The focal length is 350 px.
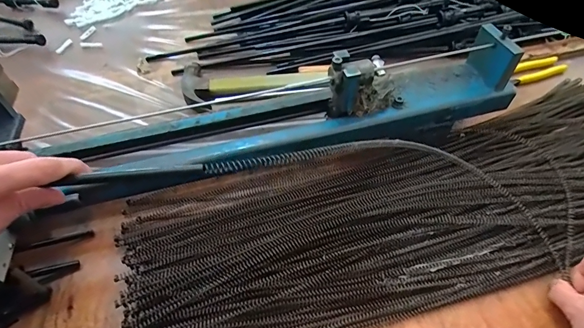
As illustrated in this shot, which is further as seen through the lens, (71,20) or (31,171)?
(71,20)

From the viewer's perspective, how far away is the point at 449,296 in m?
0.38

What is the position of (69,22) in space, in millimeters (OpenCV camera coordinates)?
(-477, -303, 748)

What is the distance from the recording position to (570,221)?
16.48 inches

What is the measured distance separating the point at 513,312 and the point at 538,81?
428mm

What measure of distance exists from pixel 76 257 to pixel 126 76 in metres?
0.37

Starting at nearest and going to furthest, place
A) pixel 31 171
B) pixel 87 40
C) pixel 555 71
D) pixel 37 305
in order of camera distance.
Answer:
pixel 31 171, pixel 37 305, pixel 555 71, pixel 87 40

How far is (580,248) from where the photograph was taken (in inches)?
15.94

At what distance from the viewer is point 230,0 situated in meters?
0.82

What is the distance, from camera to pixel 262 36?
0.69 metres

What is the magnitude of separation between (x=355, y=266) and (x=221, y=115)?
0.832 feet

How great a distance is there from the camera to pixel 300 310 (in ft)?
1.22

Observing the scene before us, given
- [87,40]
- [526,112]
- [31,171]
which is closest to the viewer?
[31,171]

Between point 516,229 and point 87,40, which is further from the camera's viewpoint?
point 87,40

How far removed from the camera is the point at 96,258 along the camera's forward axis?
1.428 ft

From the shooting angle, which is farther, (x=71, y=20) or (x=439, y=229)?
(x=71, y=20)

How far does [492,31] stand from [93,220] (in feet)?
1.92

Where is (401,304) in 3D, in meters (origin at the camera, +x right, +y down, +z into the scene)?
(0.120, 0.154, 0.382)

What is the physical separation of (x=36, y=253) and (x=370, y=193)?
16.64 inches

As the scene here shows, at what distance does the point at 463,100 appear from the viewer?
1.540 ft

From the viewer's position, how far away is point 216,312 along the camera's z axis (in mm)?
364

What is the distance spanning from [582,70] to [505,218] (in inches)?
15.41

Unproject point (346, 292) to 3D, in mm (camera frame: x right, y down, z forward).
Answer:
(60, 141, 384)
